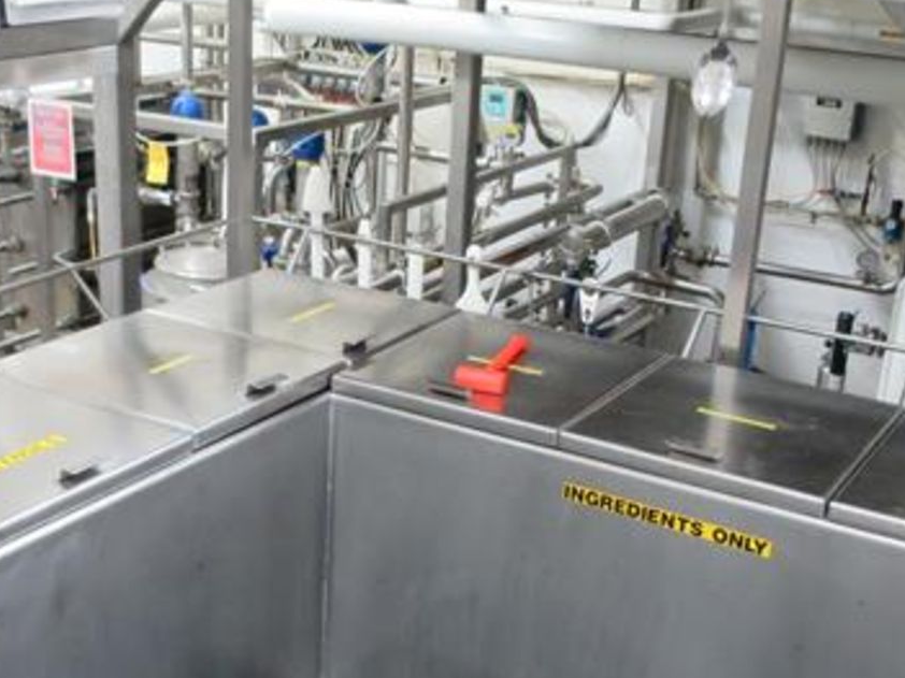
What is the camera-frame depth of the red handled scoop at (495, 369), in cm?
262.8
